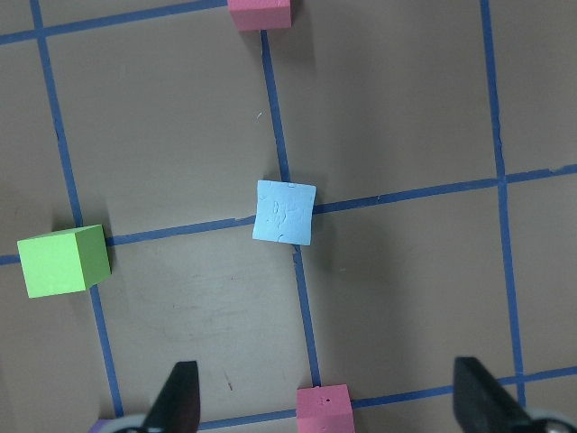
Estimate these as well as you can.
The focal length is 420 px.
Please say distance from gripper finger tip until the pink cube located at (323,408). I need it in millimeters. 340 millimeters
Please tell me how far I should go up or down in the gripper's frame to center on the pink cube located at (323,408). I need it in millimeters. down 186 millimeters
